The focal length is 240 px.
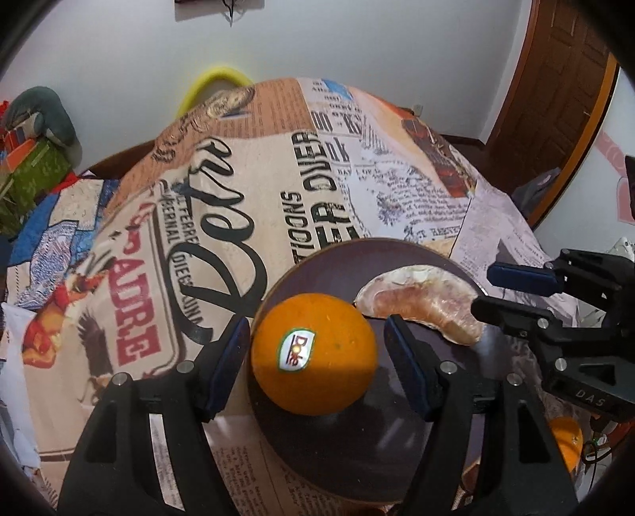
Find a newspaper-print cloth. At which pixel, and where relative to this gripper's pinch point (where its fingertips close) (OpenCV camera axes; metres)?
(238,191), offset (-0.090, -0.108, 0.129)

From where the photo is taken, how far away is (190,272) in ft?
0.62

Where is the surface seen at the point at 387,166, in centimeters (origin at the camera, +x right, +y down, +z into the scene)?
(9.7, -12.7, 32.0)

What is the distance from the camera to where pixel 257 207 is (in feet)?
0.80

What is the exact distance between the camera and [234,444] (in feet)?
0.35

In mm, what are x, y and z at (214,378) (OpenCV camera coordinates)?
(-35, 41, 69)

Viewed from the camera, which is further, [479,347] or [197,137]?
[197,137]

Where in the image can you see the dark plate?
(397, 445)

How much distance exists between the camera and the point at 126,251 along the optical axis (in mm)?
171

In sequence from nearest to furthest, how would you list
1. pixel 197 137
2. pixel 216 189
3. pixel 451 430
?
pixel 451 430
pixel 216 189
pixel 197 137

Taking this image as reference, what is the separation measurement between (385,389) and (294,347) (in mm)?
84

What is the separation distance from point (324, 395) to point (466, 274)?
157 mm

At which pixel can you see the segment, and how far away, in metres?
(425, 302), 0.163 metres

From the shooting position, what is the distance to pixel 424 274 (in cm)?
16.7

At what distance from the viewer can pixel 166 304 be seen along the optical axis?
165mm

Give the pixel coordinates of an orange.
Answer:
(566,441)

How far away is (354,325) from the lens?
113 mm

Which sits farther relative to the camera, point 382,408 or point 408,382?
point 382,408

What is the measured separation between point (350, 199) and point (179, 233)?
18.7 cm

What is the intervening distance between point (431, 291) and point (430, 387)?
0.357 ft

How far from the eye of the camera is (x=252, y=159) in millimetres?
289

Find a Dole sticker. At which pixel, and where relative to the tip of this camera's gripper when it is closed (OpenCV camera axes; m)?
(296, 351), offset (-0.009, 0.006, -0.032)
